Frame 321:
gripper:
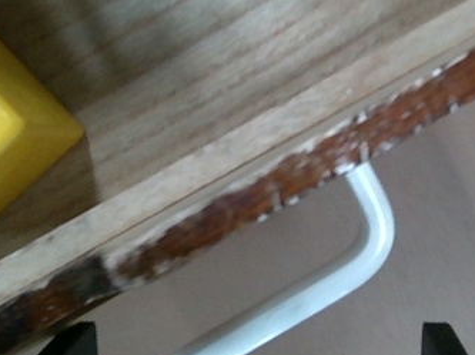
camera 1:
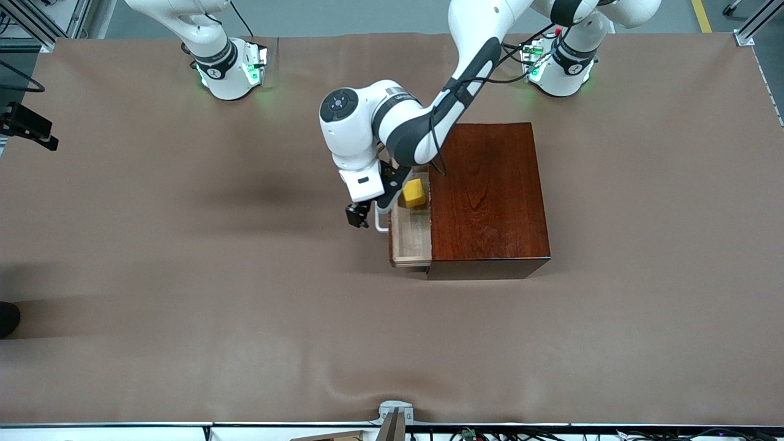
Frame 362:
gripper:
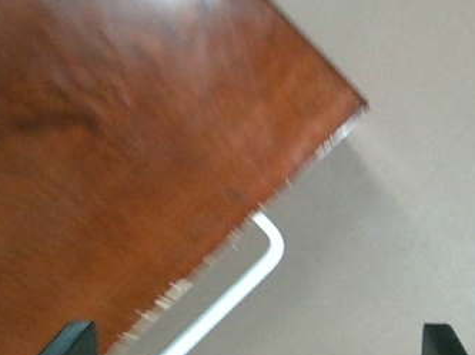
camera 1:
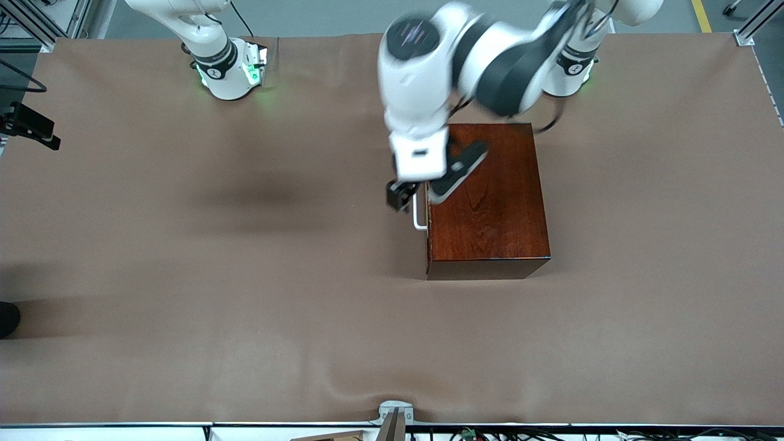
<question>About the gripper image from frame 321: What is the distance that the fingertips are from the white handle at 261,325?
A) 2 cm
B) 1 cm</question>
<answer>A) 2 cm</answer>
